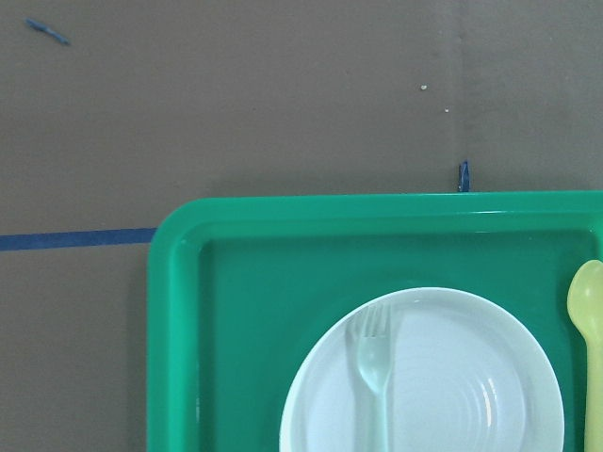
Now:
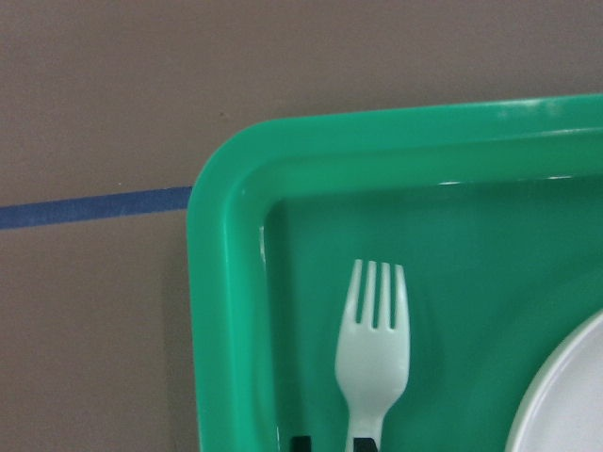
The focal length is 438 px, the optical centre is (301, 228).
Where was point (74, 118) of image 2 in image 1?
[73, 176]
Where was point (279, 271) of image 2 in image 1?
[206, 287]
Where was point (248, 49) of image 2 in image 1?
[195, 139]
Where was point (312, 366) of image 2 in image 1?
[224, 349]
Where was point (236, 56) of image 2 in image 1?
[186, 143]
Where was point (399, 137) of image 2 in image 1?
[281, 215]
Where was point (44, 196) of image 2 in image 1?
[49, 228]
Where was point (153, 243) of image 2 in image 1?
[123, 264]
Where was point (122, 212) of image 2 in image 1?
[104, 243]
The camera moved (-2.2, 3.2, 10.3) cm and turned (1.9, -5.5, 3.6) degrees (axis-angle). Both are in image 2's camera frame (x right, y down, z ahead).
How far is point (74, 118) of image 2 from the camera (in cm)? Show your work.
In image 1: (73, 176)
Lens distortion: small
Corrected for the turn = (73, 176) rotated by (-1.9, 5.5, -3.6) degrees = (122, 205)
Shift in y = 205 - 118 = 87 px
Pixels from centre = 205 - 228 = -23 px
Depth = (focal length · move down - pixels from centre · move ahead) / shift = (438 · 3.2 - (-23) · 10.3) / 87 = (1401.6 - (-236.9)) / 87 = 1638.5 / 87 = 18.8 cm
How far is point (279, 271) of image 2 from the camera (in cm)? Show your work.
In image 1: (206, 287)
Lens distortion: small
Corrected for the turn = (206, 287) rotated by (-1.9, 5.5, -3.6) degrees = (253, 305)
Shift in y = 305 - 271 = 34 px
Pixels from centre = 305 - 228 = 77 px
Depth = (focal length · move down - pixels from centre · move ahead) / shift = (438 · 3.2 - 77 · 10.3) / 34 = (1401.6 - 793.1) / 34 = 608.5 / 34 = 17.9 cm
